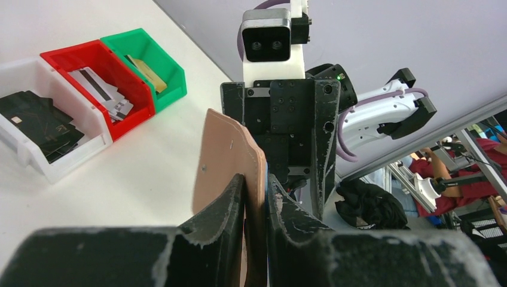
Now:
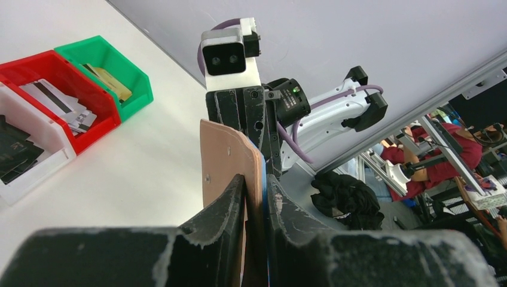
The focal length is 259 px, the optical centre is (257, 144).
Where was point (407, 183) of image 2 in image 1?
[436, 199]
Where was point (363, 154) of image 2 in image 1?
[391, 165]
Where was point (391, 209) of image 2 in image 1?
[416, 225]
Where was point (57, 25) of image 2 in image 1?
[103, 17]
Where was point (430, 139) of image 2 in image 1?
[469, 154]
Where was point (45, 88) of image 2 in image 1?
[89, 76]
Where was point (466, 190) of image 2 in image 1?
[501, 213]
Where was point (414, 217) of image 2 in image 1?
hidden
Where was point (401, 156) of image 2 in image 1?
[430, 170]
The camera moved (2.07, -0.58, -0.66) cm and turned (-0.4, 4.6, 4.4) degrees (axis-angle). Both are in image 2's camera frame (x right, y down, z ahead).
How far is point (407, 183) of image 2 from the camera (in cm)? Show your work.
Same point in image 1: (436, 199)
Lens distortion: small
Corrected for the turn = (436, 199) rotated by (0.4, -4.6, -4.4) degrees = (410, 182)
Parallax in x = 410 − 407 = 3 px, too small to triangulate
Depth by eye ≈ 148.2 cm
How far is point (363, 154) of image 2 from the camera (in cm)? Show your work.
Same point in image 1: (391, 165)
Lens distortion: small
Corrected for the turn = (391, 165) rotated by (0.4, -4.6, -4.4) degrees = (367, 153)
Parallax in x = 367 − 363 = 4 px, too small to triangulate
Depth by eye ≈ 136.9 cm
